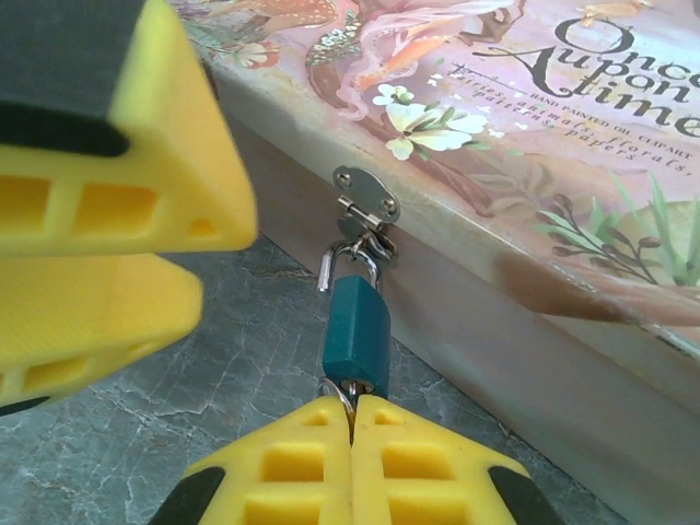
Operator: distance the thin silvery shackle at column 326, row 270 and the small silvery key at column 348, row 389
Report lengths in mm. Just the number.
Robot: 36
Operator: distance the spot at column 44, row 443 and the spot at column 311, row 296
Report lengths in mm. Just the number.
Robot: 109
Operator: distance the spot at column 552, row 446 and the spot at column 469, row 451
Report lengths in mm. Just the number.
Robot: 88
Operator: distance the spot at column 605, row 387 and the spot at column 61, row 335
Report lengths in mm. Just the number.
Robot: 120
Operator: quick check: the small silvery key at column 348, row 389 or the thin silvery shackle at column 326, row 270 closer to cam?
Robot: small silvery key
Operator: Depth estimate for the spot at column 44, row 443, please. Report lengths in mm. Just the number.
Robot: 149
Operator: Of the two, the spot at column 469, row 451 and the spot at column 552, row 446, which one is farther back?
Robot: spot at column 552, row 446
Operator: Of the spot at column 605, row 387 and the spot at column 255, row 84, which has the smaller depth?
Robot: spot at column 605, row 387
